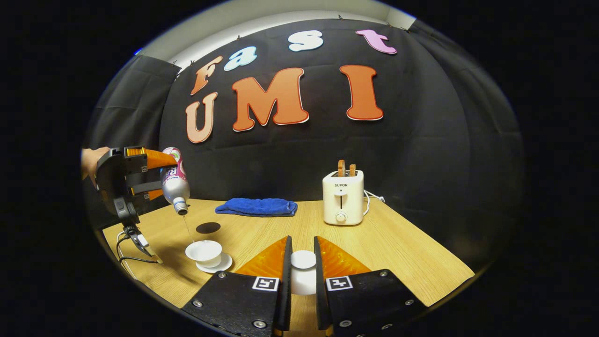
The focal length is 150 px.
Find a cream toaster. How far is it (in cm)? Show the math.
Position in the image: (343, 196)
Edge pixels: (322, 193), (365, 192)
Span in pixels = √((365 - 322)² + (193 - 192)²) = 43 px
Real span ≈ 12.4 cm
Depth = focal length · real span / span in pixels = 150 · 12.4 / 43 = 43.3 cm
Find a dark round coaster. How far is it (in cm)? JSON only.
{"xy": [208, 228], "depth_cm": 44.1}
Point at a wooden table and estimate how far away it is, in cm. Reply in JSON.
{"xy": [398, 262], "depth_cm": 19.7}
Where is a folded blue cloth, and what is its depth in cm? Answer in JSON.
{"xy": [257, 207], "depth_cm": 61.8}
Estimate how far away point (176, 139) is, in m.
0.765
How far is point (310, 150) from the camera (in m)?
0.629
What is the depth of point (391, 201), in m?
0.595
